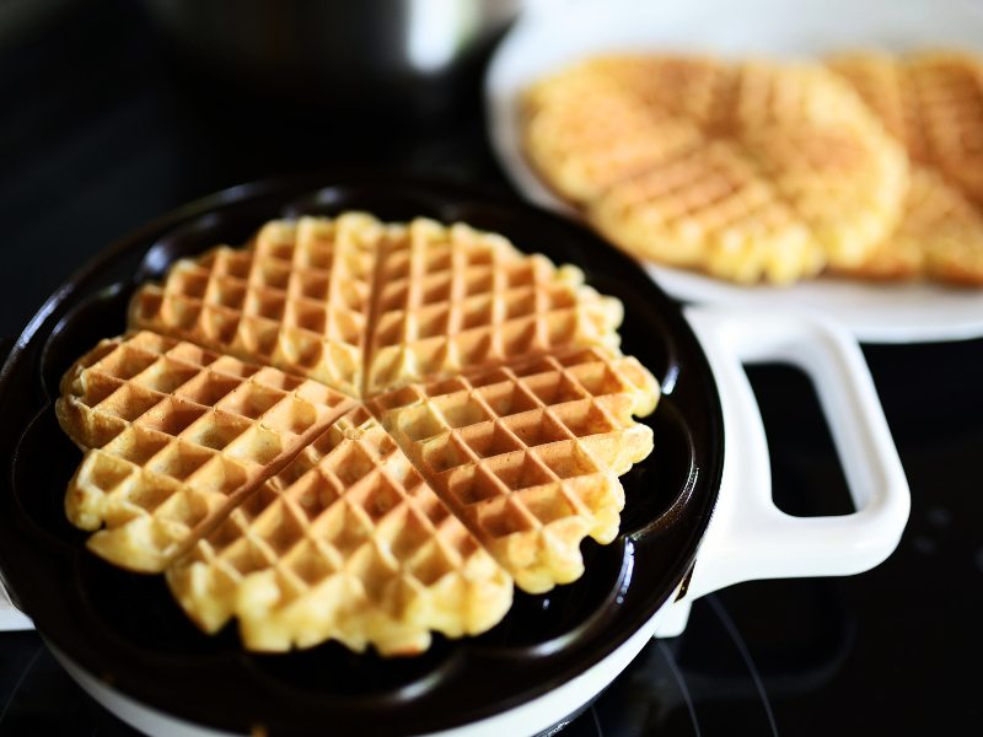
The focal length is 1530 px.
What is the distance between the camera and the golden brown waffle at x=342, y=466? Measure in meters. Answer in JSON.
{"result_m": 0.449}

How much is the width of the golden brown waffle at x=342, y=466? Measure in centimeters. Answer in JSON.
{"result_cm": 17.1}

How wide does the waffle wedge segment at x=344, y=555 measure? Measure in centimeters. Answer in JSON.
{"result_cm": 8.8}

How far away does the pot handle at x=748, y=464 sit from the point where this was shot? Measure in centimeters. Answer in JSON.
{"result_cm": 46.4}

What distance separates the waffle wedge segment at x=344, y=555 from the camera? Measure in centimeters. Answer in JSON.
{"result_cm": 42.4}

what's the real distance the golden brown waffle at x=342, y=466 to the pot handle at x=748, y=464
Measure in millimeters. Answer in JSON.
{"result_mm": 123}

